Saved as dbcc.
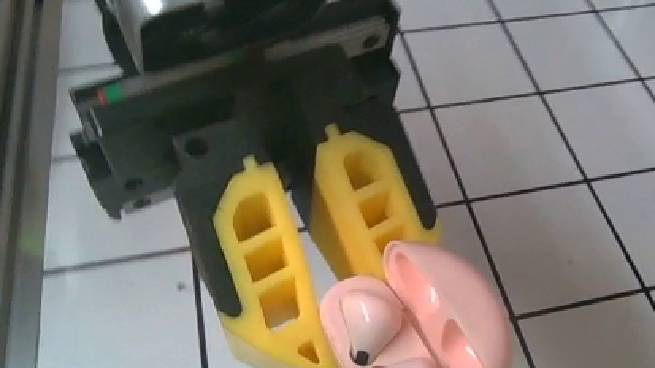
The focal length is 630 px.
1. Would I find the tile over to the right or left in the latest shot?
Right
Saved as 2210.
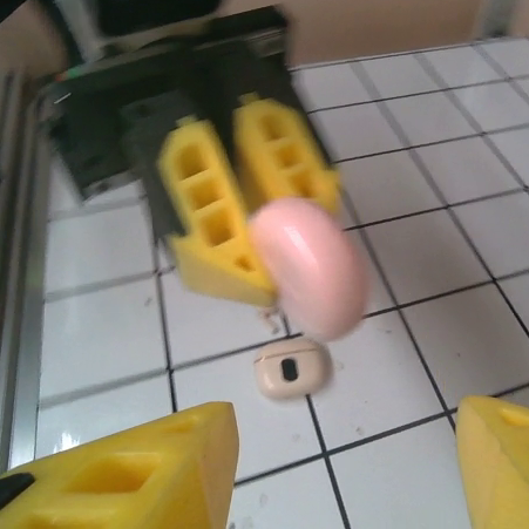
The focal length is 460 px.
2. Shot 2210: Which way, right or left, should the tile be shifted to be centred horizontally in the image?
Right
